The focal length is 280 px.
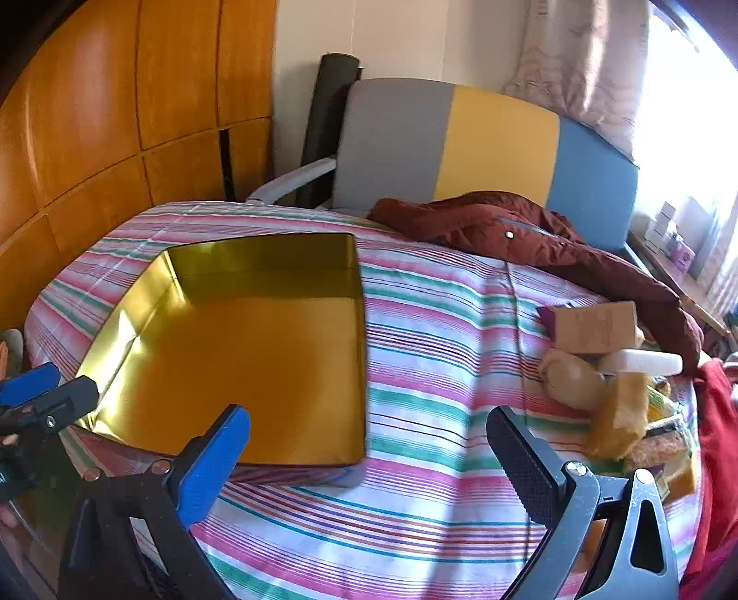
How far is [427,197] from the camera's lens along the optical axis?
0.88 meters

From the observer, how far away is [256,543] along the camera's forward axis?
0.449 ft

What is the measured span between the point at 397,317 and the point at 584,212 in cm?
89.1

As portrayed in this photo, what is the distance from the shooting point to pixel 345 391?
23.9cm

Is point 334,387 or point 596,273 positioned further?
point 596,273

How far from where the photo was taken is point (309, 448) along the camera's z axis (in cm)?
19.9

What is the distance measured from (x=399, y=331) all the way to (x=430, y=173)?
2.505 feet

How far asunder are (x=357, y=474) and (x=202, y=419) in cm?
14.4

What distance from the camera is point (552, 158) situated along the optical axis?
2.186ft

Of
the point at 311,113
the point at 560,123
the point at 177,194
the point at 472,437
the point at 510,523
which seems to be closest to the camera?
the point at 510,523

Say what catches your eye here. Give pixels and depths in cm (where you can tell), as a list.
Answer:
- tray (240, 369): 24.5 cm
- cloth (461, 360): 27.3 cm
- cardboard box (595, 326): 22.3 cm
- white bottle (646, 363)

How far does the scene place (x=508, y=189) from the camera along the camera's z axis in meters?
0.77

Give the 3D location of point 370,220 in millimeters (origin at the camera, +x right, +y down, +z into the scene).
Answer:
(3, -186, 488)

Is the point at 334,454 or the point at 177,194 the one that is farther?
the point at 177,194

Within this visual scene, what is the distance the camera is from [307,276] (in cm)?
35.2

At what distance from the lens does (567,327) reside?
249mm

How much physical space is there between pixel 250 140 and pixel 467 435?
1.38m

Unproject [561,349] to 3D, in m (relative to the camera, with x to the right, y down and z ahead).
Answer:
(0.202, 0.027, 0.247)
